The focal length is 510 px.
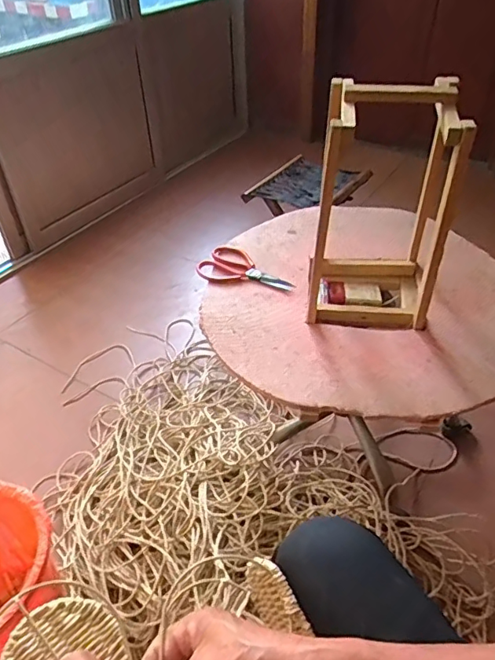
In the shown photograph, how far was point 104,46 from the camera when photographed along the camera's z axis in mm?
1615

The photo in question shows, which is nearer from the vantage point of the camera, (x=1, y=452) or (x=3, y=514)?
(x=3, y=514)

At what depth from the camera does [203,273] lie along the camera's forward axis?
3.094ft

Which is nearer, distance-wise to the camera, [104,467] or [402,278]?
[402,278]

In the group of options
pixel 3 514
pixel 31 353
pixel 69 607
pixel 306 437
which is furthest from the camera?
pixel 31 353

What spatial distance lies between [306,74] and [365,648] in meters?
1.987

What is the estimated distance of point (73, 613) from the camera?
51.0 centimetres

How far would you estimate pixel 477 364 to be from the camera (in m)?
0.774

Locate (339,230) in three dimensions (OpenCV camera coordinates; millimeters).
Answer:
(196, -211, 1080)

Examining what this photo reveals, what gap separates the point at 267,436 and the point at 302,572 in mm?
557

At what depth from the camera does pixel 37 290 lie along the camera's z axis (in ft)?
5.111

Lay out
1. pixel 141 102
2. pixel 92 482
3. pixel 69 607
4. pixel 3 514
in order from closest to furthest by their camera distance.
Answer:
pixel 69 607 < pixel 3 514 < pixel 92 482 < pixel 141 102

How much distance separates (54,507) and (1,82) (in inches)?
44.96

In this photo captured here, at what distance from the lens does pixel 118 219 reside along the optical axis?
1.876m

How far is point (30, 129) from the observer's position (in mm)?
1535

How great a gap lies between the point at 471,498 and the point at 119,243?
131.9cm

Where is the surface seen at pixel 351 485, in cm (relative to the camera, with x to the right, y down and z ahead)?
(19.9, 29.6, 97.3)

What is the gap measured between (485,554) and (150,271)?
1199 mm

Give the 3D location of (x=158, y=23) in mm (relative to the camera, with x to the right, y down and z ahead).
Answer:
(-300, -1032, 1714)

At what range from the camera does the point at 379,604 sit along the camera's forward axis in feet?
1.459

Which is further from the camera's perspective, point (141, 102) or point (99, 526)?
point (141, 102)

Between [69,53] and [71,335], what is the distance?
0.853 metres

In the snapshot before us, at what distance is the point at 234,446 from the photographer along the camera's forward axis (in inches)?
37.92
